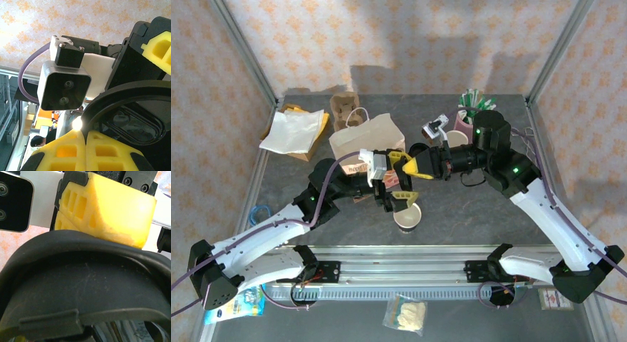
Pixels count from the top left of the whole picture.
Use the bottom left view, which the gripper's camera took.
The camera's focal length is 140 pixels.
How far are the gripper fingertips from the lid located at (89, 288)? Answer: That's about 5.7cm.
